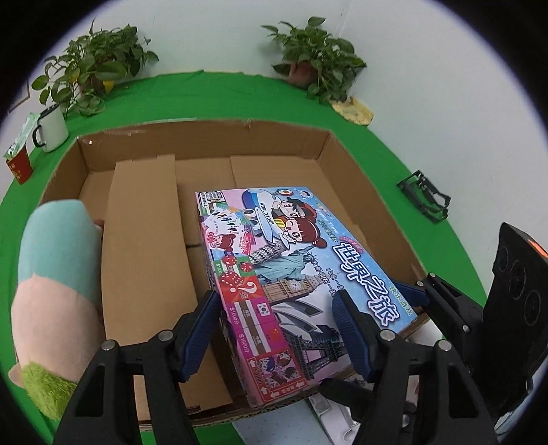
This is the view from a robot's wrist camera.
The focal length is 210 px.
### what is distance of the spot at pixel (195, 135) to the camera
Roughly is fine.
It's 295 millimetres away.

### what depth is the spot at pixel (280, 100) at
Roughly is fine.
It's 642 millimetres away.

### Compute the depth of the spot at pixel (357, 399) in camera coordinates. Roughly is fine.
It's roughly 69 millimetres from the lens.

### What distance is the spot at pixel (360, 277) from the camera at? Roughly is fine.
It's 134 millimetres away.

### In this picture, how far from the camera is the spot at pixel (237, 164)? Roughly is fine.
It's about 338 millimetres away.

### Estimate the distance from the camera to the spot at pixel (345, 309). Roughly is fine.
It's roughly 89 millimetres from the lens.

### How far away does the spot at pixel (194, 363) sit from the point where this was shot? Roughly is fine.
About 66 millimetres.

